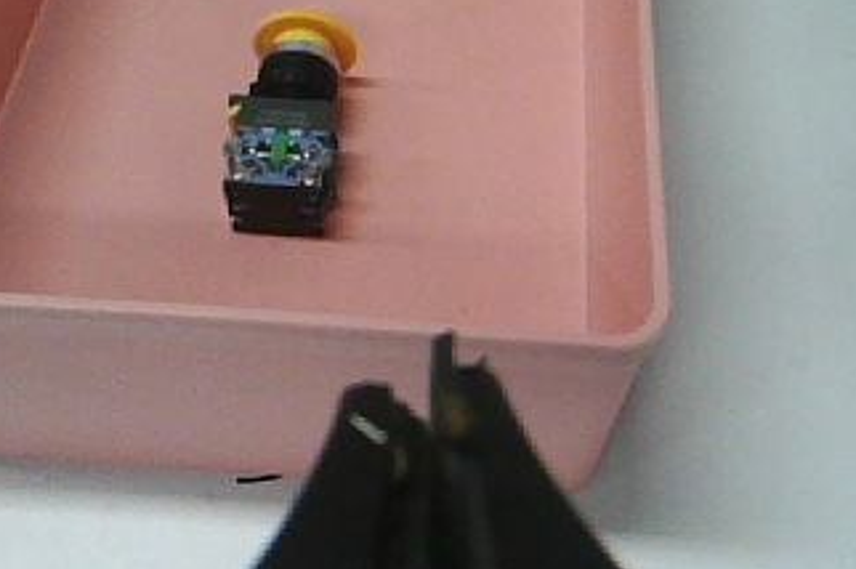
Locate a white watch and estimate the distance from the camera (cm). I don't see a white watch.
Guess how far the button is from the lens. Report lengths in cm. 44 cm
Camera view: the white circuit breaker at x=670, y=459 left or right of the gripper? I don't see any white circuit breaker in this image.
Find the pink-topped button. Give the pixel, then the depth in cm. I can't spot any pink-topped button.
